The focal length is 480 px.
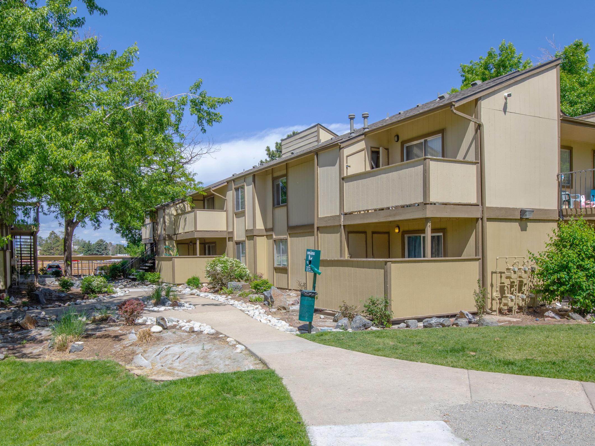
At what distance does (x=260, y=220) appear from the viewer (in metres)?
22.3

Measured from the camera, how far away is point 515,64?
106ft

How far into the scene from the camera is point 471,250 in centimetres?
1317

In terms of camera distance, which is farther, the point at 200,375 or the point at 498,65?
the point at 498,65

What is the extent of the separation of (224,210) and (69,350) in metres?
16.9

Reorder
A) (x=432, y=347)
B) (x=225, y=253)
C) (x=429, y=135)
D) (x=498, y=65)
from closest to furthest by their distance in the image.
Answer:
(x=432, y=347), (x=429, y=135), (x=225, y=253), (x=498, y=65)

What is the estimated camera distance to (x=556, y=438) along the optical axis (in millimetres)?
4771

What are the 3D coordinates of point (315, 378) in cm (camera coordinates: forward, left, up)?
(701, -26, -228)

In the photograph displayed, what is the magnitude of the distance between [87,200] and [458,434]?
428 inches

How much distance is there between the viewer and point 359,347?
8957mm

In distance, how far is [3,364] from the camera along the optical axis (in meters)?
8.75

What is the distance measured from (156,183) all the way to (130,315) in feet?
39.3

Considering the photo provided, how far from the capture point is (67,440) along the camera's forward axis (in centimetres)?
557

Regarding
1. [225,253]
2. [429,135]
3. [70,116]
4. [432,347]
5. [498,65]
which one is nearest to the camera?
[432,347]

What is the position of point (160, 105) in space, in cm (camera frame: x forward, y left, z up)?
(1516, 437, 373)

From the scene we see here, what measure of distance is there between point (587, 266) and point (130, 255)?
1394 inches

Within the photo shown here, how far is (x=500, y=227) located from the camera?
13.4 metres

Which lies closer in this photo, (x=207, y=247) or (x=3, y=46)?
(x=3, y=46)

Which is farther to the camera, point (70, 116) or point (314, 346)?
point (70, 116)

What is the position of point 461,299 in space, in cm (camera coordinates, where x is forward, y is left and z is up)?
(1233, -424, -198)

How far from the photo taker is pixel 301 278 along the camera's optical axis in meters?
19.0

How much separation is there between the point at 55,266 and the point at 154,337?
3343cm

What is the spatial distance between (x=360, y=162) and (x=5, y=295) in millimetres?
13623
